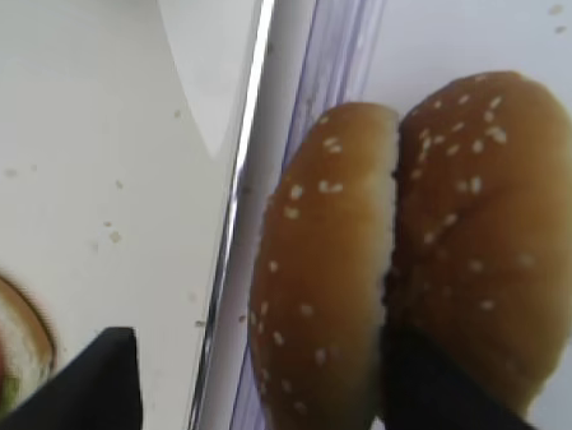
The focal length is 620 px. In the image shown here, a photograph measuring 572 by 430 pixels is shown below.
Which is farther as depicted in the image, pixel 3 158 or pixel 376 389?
pixel 3 158

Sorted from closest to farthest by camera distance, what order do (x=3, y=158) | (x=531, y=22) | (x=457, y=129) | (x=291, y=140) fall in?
(x=457, y=129) < (x=531, y=22) < (x=291, y=140) < (x=3, y=158)

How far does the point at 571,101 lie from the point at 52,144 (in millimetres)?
164

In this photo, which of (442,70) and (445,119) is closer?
(445,119)

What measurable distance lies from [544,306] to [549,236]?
12 millimetres

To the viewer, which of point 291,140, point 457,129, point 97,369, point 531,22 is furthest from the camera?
point 291,140

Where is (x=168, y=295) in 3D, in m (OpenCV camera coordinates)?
(-0.041, 0.028, 0.218)

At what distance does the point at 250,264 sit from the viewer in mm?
208

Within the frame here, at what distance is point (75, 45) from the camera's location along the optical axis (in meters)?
0.20

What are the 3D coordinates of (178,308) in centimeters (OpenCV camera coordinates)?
(-3.8, 3.3, 21.8)

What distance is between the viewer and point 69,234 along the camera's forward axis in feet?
0.72

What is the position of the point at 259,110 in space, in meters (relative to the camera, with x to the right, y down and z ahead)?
(-0.008, -0.033, 0.195)

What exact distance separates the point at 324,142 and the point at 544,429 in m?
0.06

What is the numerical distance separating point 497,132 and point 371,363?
0.161 feet

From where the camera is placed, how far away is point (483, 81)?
0.13 meters

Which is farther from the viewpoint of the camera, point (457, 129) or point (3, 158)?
point (3, 158)

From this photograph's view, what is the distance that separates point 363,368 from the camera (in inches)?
4.37

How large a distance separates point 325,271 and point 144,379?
14.0cm

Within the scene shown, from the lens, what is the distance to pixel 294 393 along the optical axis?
117 millimetres

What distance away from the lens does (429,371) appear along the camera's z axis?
0.347ft

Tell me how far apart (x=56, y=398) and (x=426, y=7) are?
0.14 meters

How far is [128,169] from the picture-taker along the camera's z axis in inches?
8.24

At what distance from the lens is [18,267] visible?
228 mm
